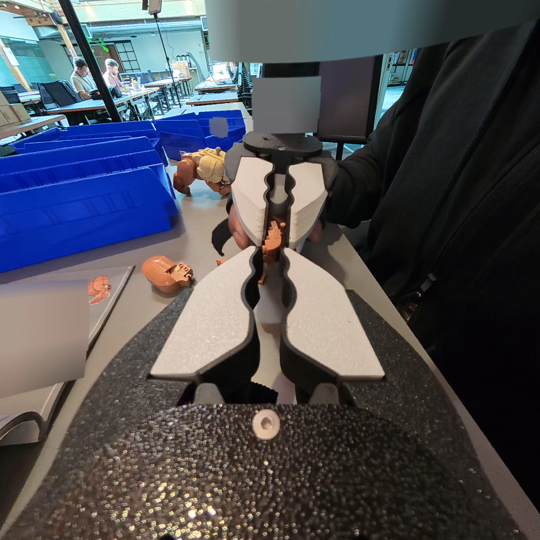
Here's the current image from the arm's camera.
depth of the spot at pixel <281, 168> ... 20 centimetres
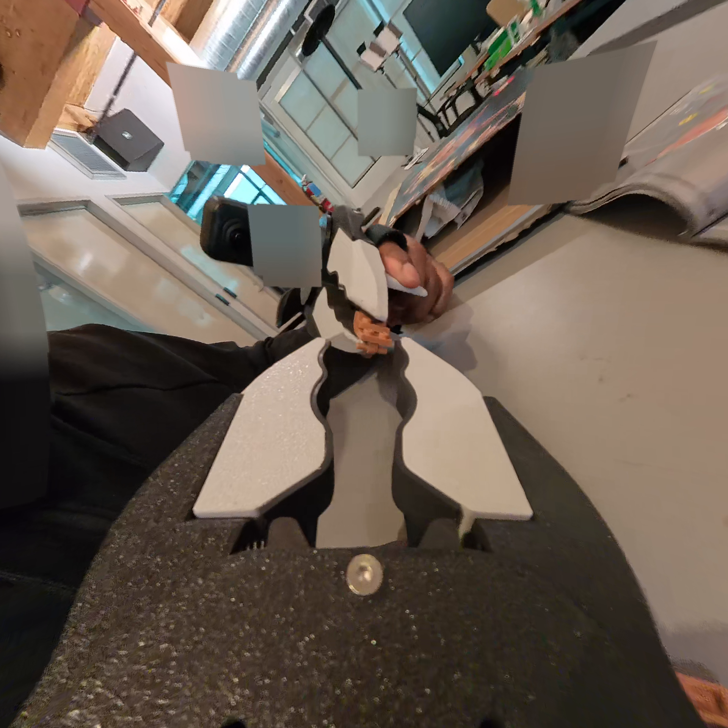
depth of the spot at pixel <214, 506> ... 6 centimetres
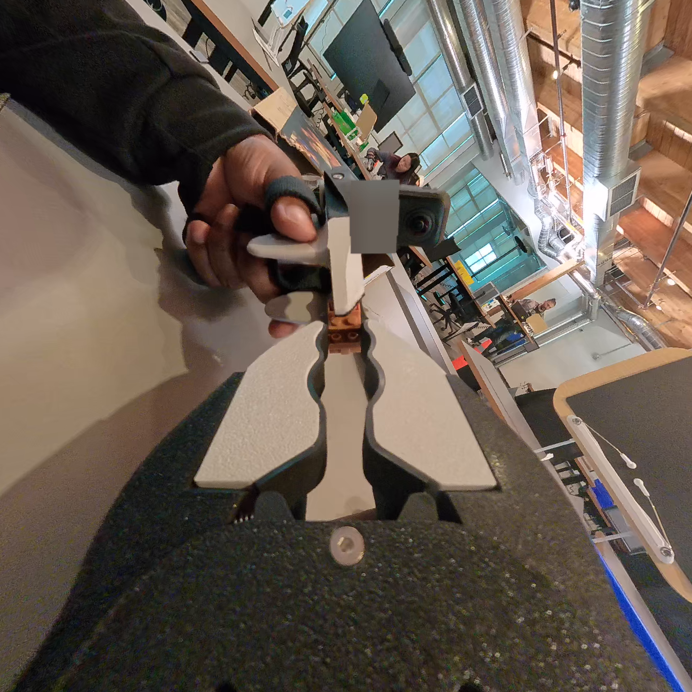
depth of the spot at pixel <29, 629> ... 9 centimetres
